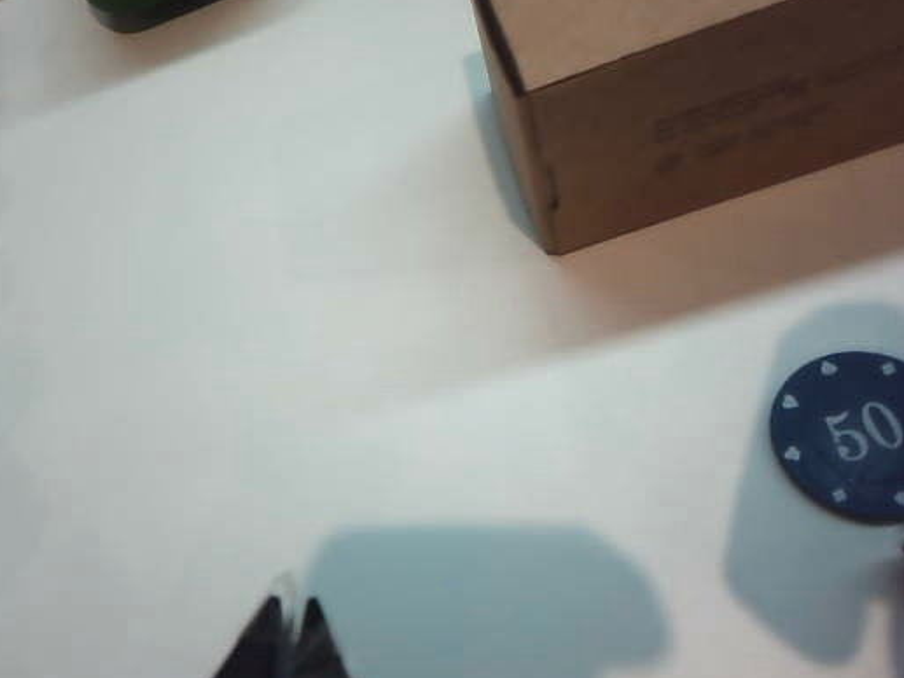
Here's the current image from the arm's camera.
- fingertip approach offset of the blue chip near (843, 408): 3 in
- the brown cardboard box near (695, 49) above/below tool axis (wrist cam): up: 2 in
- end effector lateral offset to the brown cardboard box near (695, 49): right: 3 in
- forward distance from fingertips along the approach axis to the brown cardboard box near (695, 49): 4 in
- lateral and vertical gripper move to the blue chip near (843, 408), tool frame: right: 5 in; down: 1 in
